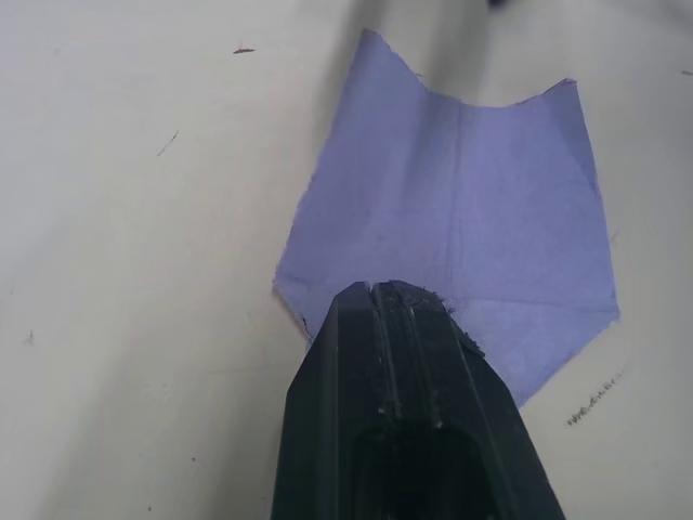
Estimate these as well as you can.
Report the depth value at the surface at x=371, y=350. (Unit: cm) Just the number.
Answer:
6.4
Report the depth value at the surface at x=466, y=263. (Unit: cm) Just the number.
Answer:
10.6
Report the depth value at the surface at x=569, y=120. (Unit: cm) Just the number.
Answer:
13.7
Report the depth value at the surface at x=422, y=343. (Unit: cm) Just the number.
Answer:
6.5
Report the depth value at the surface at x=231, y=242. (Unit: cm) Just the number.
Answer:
12.1
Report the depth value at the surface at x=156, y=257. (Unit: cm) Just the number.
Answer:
12.1
